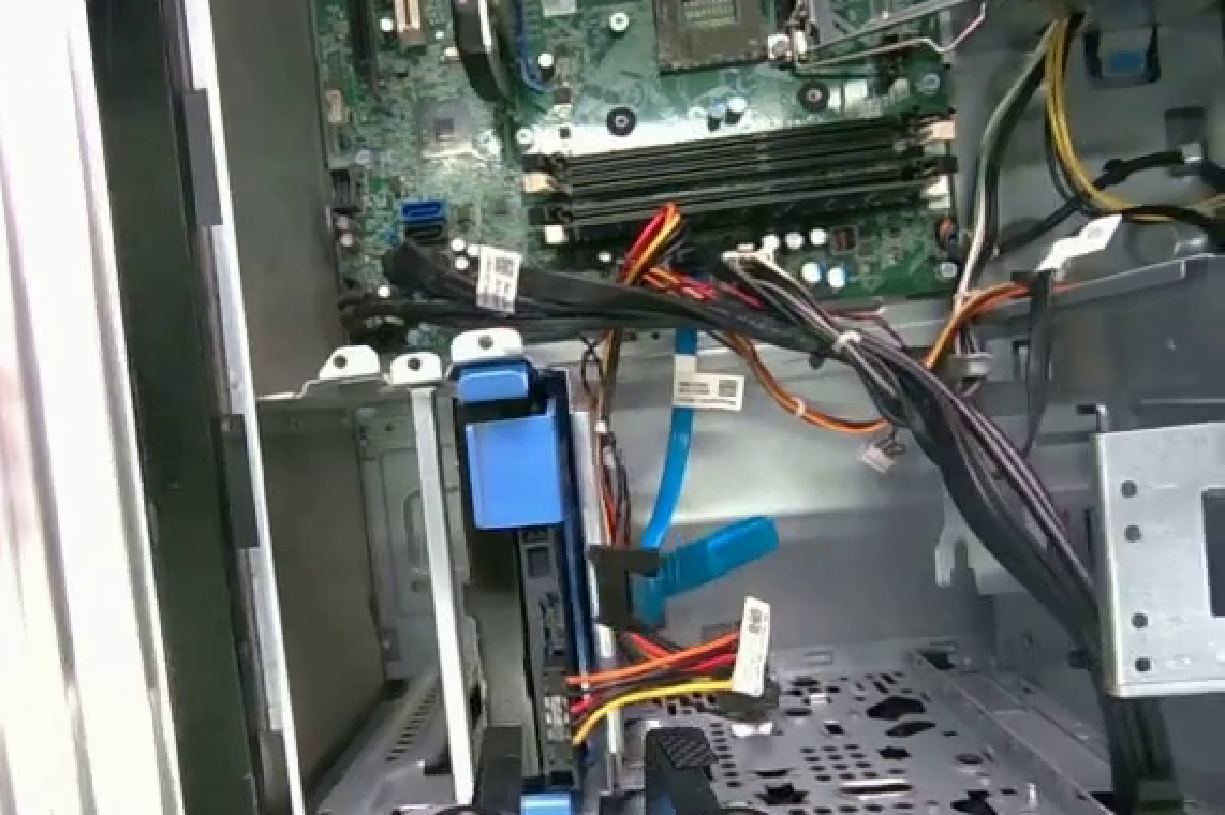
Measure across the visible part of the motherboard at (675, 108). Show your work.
Physical size: about 24.5 cm
Edge pixels: (322, 108), (949, 108)
Size in the image = 949 - 322 = 627 px
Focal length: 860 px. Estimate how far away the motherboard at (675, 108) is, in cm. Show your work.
Depth = focal length * physical size / size in the image = 860 * 24.5 / 627 = 33.6 cm
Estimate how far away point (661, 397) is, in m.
0.355
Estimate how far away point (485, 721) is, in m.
0.214
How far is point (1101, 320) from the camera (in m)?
0.236
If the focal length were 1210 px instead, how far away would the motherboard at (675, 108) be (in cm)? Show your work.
Depth = focal length * physical size / size in the image = 1210 * 24.5 / 627 = 47.3 cm
